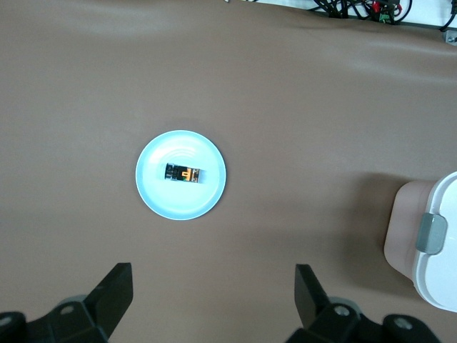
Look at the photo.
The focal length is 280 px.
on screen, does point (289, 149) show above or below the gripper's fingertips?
above
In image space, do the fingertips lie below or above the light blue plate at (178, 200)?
below
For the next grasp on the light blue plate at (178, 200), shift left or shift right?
left
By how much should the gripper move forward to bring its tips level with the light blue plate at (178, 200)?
41.8 centimeters
